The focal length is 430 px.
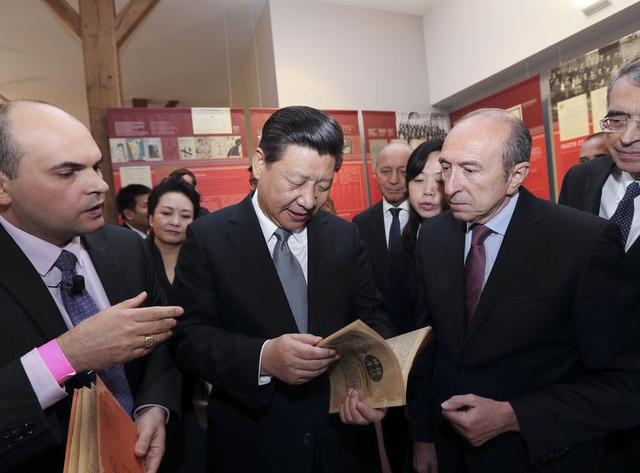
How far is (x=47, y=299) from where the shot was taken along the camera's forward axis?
125cm

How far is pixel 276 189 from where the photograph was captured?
151 centimetres

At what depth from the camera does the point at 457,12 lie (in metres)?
5.58

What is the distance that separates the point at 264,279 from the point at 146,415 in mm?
565

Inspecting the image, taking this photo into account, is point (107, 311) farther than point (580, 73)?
No

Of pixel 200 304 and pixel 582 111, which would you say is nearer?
pixel 200 304

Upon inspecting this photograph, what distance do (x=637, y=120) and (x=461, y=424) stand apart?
1.28 m

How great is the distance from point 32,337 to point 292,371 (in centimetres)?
72

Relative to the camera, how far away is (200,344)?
1.46 meters

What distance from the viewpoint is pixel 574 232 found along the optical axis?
1314 mm

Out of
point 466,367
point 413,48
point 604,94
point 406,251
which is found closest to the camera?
point 466,367

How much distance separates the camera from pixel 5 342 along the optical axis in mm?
1180

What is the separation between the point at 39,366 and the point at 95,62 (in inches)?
176

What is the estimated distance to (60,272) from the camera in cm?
137

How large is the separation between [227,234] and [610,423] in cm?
132

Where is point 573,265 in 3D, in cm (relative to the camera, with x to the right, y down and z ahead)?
(75, 9, 128)

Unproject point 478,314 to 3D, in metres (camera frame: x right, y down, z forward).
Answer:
(0.49, 0.24, 1.35)

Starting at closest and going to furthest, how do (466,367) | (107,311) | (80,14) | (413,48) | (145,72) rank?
1. (107,311)
2. (466,367)
3. (80,14)
4. (413,48)
5. (145,72)

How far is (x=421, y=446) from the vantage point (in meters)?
1.71

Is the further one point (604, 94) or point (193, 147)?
point (193, 147)

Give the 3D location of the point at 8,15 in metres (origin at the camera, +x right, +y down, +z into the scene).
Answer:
(-4.19, -2.97, 5.82)

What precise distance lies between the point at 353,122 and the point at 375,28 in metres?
1.71

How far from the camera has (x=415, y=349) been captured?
126cm
